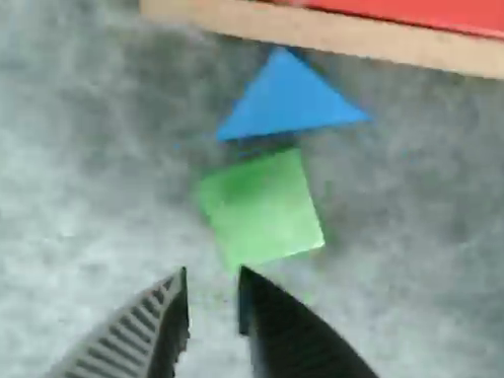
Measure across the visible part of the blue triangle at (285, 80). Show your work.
Physical size ≈ 2.5 cm
Edge pixels: (281, 48), (293, 131)
Apparent size = √((293 − 281)² + (131 − 48)²) = 84 px
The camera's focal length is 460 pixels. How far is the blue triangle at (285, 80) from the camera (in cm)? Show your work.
Distance = focal length × physical size ÷ apparent size = 460 × 2.5 ÷ 84 = 13.7 cm
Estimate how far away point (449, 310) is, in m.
0.170
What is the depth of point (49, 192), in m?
0.171
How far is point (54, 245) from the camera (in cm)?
18.0
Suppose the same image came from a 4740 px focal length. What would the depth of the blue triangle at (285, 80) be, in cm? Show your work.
Distance = focal length × physical size ÷ apparent size = 4740 × 2.5 ÷ 84 = 141.1 cm
